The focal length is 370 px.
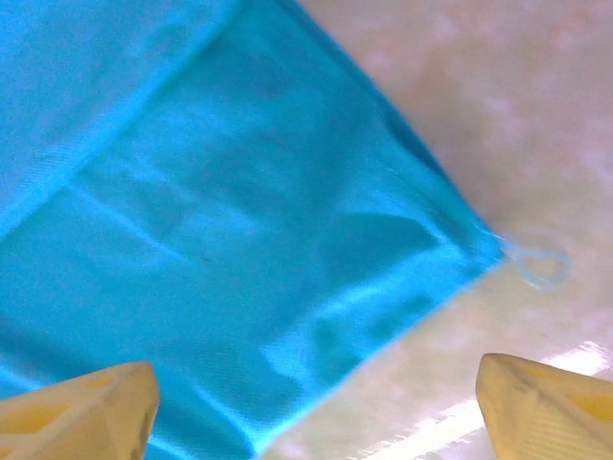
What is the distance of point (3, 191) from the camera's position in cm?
22.1

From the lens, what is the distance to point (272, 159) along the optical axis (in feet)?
0.581

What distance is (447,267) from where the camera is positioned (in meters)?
0.148

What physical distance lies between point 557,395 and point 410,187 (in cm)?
8.9

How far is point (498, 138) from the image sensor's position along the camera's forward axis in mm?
151

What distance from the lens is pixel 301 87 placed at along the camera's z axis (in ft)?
0.565

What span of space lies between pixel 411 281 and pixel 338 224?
0.039 metres

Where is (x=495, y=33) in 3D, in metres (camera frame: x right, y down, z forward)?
(0.075, -0.080, 0.149)

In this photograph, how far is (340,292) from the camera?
164 millimetres

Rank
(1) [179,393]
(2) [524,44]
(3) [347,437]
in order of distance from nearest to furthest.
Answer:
(2) [524,44] < (3) [347,437] < (1) [179,393]

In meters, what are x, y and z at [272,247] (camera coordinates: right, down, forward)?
(-0.018, 0.008, 0.179)

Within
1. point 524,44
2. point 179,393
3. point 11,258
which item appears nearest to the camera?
point 524,44

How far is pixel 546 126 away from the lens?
146 mm

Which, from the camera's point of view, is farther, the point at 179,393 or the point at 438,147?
the point at 179,393

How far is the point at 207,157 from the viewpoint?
0.186 m

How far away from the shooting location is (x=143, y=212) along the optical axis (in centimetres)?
19.8

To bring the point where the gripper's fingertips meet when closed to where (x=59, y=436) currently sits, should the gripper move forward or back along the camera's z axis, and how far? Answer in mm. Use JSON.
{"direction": "back", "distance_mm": 32}

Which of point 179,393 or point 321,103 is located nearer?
point 321,103

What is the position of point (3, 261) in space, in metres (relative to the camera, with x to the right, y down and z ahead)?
(-0.189, 0.019, 0.228)

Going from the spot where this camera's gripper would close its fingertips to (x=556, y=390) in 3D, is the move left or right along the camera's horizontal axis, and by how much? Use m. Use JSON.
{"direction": "right", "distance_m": 0.045}

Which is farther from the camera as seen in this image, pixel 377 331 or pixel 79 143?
pixel 79 143

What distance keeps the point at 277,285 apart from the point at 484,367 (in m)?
0.107

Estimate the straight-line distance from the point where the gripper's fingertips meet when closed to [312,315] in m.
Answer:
0.078

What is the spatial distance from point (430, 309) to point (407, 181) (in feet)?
0.187

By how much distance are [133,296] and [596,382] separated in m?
0.200

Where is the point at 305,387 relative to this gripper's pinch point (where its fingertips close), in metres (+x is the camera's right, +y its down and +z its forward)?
(-0.004, 0.038, 0.083)

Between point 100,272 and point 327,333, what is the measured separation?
133mm
